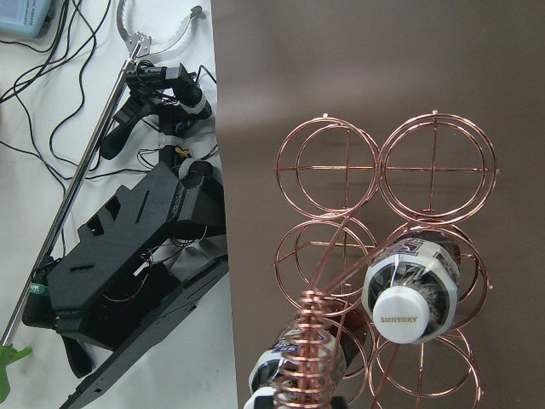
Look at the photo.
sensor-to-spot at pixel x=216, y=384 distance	26.0 inches
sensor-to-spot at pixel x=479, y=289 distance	16.7 inches
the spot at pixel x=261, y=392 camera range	10.5 inches
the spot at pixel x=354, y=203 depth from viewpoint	18.5 inches
